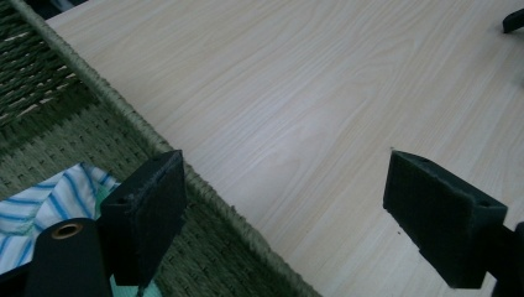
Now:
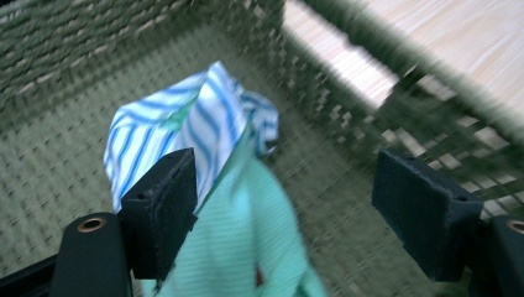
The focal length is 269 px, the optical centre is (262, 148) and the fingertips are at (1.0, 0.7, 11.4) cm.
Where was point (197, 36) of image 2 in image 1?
[84, 117]
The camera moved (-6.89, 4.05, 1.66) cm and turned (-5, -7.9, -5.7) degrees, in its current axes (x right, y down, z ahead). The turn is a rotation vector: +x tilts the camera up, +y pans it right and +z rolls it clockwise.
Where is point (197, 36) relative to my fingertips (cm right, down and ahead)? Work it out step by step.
Same point in image 1: (84, 117)
Lens distortion: small
Corrected for the turn = (84, 117) rotated by (5, 7.9, 5.7) degrees = (136, 81)
Disparity in x = 136 − 197 = -61 px
Pixels from centre = 136 − 262 = -126 px
Depth = (focal length × move right − pixels from centre × move ahead) / disparity = (269 × (-6.89) − (-126) × 1.66) / (-61) = (-1853.41 − (-209.16)) / (-61) = -1644.25 / (-61) = 27.0 cm
Right of the camera = (x − centre x) × depth / focal length = (197 − 262) × 27.0 / 269 = -6.5 cm
Down from the camera = (y − centre y) × depth / focal length = (36 − 148) × 27.0 / 269 = -11.2 cm
From the fingertips = (right, down, depth) − fingertips = (-6.5, -11.2, 27.0) − (1.0, 0.7, 11.4) = (-7.5, -11.9, 15.6) cm
If I closed now, would that point be between the fingertips? no
